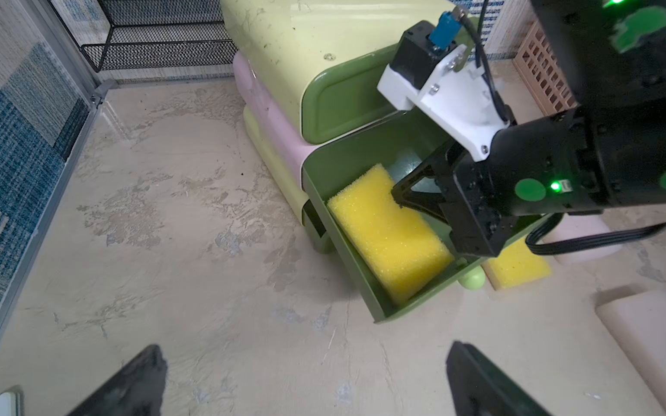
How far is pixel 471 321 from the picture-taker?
354mm

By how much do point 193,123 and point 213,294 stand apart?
0.987 feet

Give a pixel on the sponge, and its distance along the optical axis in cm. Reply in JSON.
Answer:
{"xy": [391, 231], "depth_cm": 29.7}

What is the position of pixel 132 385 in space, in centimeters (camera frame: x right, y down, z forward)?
(-5.2, 4.3, 7.3)

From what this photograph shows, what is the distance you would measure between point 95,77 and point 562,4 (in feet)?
2.376

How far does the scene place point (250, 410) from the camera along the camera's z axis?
29.2cm

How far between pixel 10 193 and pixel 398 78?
1.776 feet

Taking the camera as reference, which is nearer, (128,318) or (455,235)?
(455,235)

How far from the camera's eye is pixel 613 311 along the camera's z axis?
36.9cm

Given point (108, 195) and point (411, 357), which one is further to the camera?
point (108, 195)

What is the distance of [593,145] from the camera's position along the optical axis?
15.6cm

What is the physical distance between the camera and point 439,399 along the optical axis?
311 millimetres

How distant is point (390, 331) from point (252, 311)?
0.524 ft

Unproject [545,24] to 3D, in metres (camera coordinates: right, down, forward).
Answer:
(0.095, -0.077, 0.135)

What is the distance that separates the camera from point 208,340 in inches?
12.61

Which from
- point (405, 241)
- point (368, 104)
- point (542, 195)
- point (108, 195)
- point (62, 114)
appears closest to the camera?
point (542, 195)

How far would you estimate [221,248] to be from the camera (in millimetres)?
377

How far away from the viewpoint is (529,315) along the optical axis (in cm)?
36.4

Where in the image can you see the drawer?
(380, 308)
